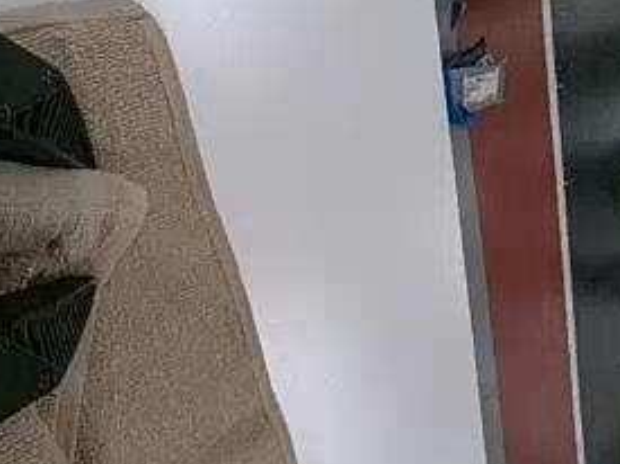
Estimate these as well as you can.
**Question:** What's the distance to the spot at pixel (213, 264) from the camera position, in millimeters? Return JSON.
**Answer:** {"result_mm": 234}

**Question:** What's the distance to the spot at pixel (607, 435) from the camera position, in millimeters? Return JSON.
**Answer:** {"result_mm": 3349}

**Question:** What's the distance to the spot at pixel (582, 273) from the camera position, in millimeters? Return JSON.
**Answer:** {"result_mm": 2980}

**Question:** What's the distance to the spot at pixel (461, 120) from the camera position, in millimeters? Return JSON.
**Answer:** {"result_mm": 1851}

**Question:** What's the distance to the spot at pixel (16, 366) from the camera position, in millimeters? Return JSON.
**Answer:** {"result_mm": 138}

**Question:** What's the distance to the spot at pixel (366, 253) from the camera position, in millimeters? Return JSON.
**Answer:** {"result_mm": 315}

